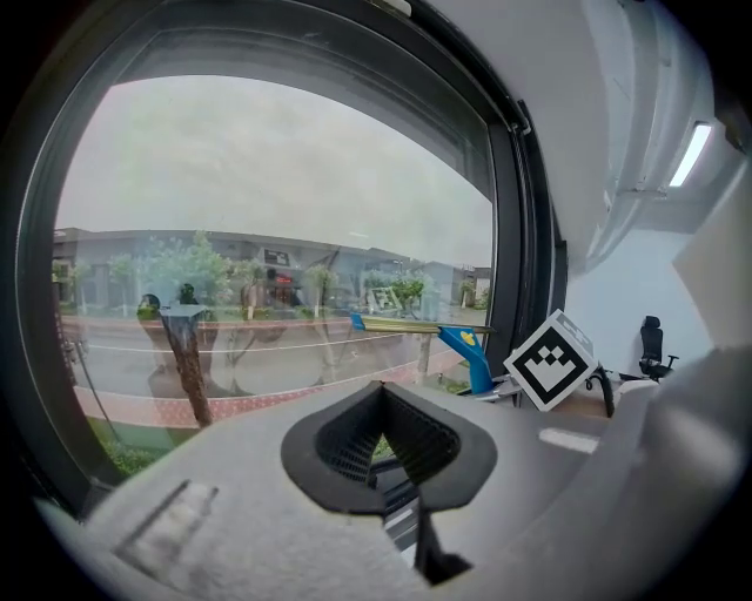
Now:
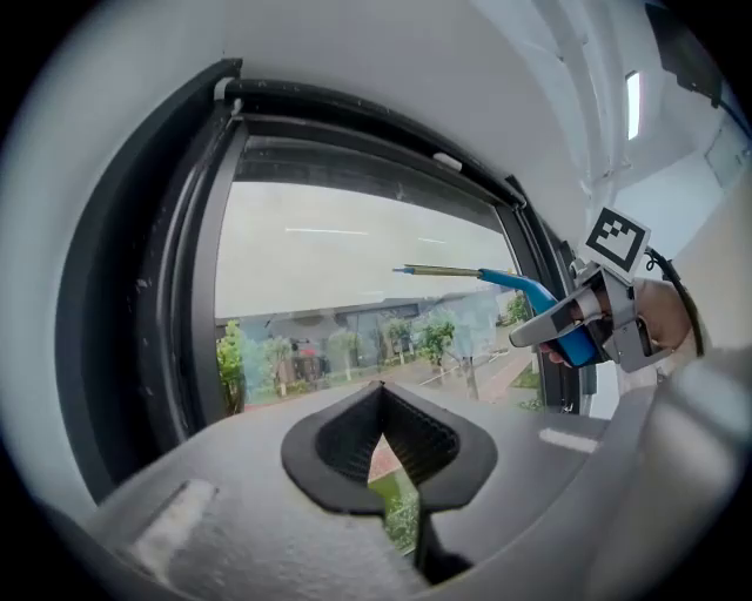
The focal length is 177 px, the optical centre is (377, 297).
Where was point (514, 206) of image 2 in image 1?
[512, 124]
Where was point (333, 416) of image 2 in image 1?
on the gripper
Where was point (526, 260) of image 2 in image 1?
[510, 191]
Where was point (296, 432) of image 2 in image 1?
on the gripper
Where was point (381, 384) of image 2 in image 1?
on the gripper
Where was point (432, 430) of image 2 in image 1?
on the gripper
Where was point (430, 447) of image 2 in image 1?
on the gripper
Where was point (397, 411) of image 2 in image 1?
on the gripper
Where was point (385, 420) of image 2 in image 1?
on the gripper
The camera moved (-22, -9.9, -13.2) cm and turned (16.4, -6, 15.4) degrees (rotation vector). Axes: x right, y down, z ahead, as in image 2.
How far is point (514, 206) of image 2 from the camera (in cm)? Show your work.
Same point in image 1: (512, 124)
Lens distortion: too large to triangulate
Depth ≈ 47.9 cm
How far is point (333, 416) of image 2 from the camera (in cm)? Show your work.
Same point in image 1: it moves with the camera, so can't triangulate
Depth ≈ 6.6 cm
